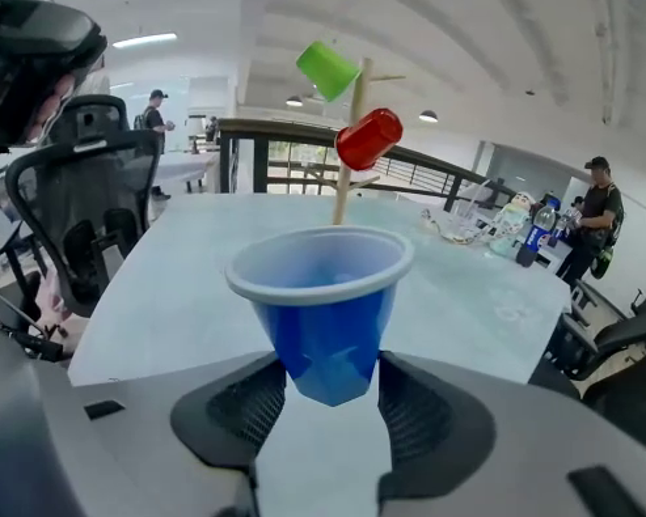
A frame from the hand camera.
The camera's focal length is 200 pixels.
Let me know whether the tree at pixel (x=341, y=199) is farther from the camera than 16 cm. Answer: yes
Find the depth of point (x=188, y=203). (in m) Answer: around 0.539 m
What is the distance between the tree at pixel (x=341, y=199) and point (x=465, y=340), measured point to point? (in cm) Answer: around 30.5 cm
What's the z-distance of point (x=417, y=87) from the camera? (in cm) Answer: around 463.2 cm
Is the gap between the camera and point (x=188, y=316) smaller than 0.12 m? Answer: no
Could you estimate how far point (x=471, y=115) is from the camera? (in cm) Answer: around 408.4 cm
